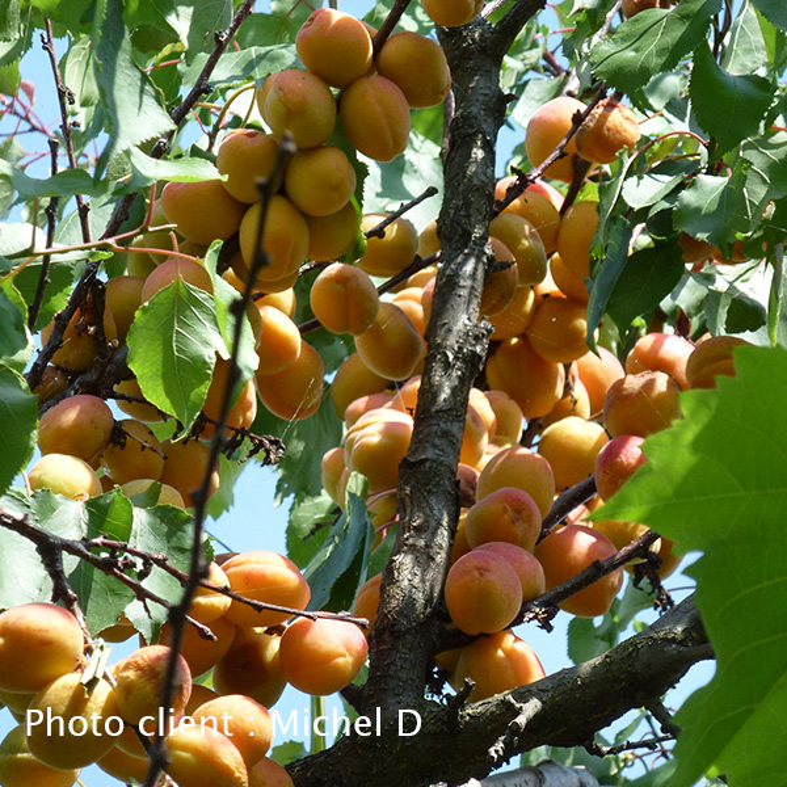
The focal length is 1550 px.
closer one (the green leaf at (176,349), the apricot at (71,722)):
apricot
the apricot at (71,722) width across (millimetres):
44
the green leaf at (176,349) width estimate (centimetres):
4.9
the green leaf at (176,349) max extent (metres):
0.075
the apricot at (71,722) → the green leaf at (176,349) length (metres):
0.205
